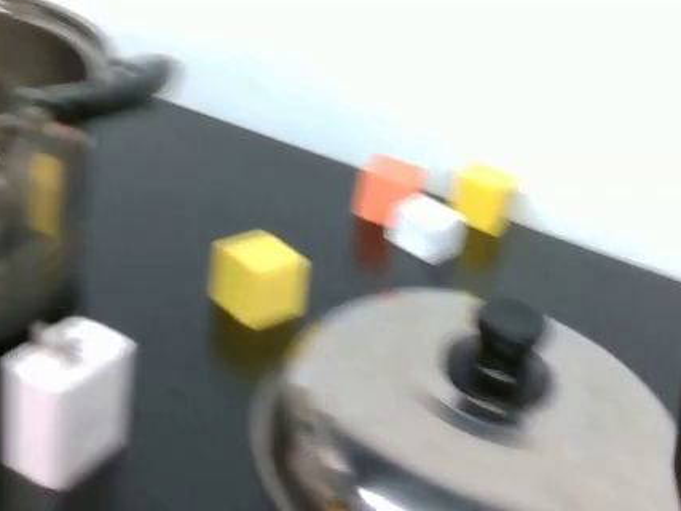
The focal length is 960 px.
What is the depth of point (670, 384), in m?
0.57
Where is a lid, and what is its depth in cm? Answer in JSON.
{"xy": [425, 398], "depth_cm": 44.1}
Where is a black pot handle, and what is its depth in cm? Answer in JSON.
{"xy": [133, 80], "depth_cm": 42.6}
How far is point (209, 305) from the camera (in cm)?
54.8
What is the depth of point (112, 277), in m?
0.55
